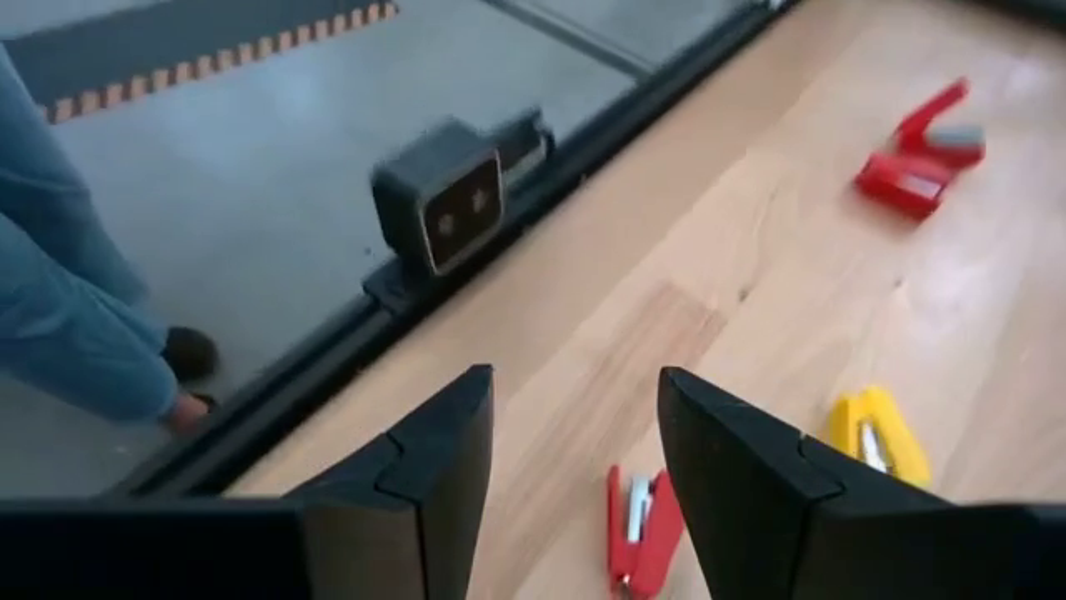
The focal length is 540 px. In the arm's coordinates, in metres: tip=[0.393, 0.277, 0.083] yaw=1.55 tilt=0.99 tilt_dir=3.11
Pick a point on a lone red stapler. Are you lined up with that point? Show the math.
Lone red stapler: at (642, 525)
Going straight down, the gripper lands at: (553, 515)
Gap right in the image ~ 0.027 m
Gap up in the image ~ -0.006 m
Image right, in the arm's axes = (cos(yaw), sin(yaw)) = (cos(1.55), sin(1.55)) = (0.021, 1.000)
Image up, in the arm's axes = (-sin(yaw), cos(yaw)) = (-1.000, 0.021)
Move = gap right * image right + gap up * image up = 0.027 * (0.021, 1.000) + (-0.006) * (-1.000, 0.021) = (0.007, 0.027) m
Target = tip + move = (0.393, 0.277) + (0.007, 0.027) = (0.400, 0.304) m
Length of the move = sqrt(0.007**2 + 0.027**2) = 0.028 m
Lined up (within 0.02 m)? 0.028 >= 0.02, so no
